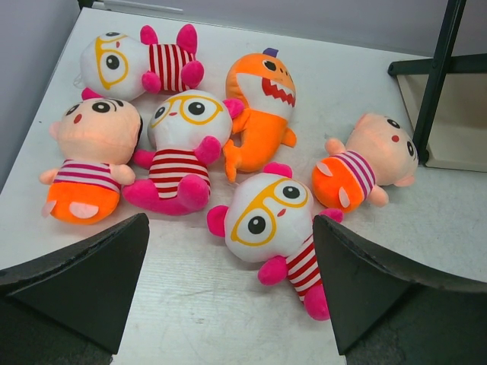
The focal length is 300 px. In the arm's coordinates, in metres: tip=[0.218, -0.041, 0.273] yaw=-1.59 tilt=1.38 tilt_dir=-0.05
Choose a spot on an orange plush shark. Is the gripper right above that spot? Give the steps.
Orange plush shark: pixel (259, 80)
Going straight down, the gripper lands at: (211, 296)
Offset right in the picture ~ 0.051 m
Offset up in the picture ~ 0.286 m
Picture right, in the arm's axes = (cos(yaw), sin(yaw)) = (cos(-1.59), sin(-1.59)) = (-0.019, -1.000)
Picture up, in the arm's axes = (-sin(yaw), cos(yaw)) = (1.000, -0.019)
Move = offset right * picture right + offset up * picture up = 0.051 * (-0.019, -1.000) + 0.286 * (1.000, -0.019) = (0.285, -0.056) m
New position = tip + move = (0.218, -0.041) + (0.285, -0.056) = (0.503, -0.097) m
Distance to move = sqrt(0.285**2 + (-0.056)**2) = 0.290 m
Lined up (within 0.02 m)? 0.290 >= 0.02, so no
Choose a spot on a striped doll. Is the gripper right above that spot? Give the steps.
Striped doll: pixel (122, 68)
Going straight down, the gripper lands at: (211, 296)
Offset right in the picture ~ -0.151 m
Offset up in the picture ~ 0.303 m
Picture right, in the arm's axes = (cos(yaw), sin(yaw)) = (cos(-1.59), sin(-1.59)) = (-0.019, -1.000)
Picture up, in the arm's axes = (-sin(yaw), cos(yaw)) = (1.000, -0.019)
Move = offset right * picture right + offset up * picture up = -0.151 * (-0.019, -1.000) + 0.303 * (1.000, -0.019) = (0.306, 0.145) m
New position = tip + move = (0.218, -0.041) + (0.306, 0.145) = (0.524, 0.104) m
Distance to move = sqrt(0.306**2 + 0.145**2) = 0.339 m
Lined up (within 0.02 m)? 0.339 >= 0.02, so no
